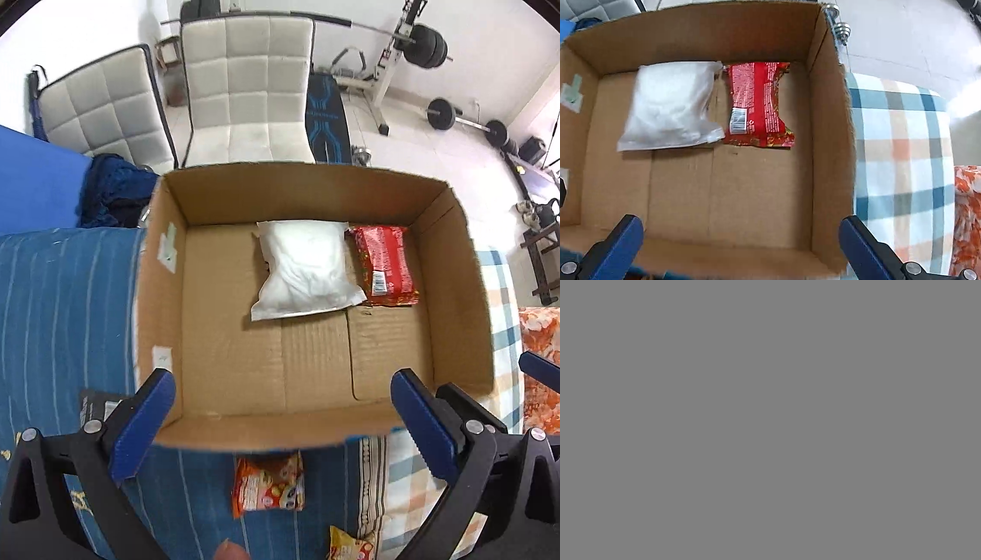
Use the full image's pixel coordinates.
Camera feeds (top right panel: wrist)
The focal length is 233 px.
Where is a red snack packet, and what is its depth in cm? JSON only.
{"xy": [759, 103], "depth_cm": 24.9}
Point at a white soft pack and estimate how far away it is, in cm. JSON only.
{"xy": [673, 105], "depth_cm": 24.0}
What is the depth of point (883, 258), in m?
0.067
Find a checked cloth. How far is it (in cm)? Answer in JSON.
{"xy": [903, 157], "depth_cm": 26.2}
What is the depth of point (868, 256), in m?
0.074
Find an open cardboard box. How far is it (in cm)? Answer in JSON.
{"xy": [834, 134], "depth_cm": 20.0}
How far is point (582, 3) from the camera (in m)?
0.570
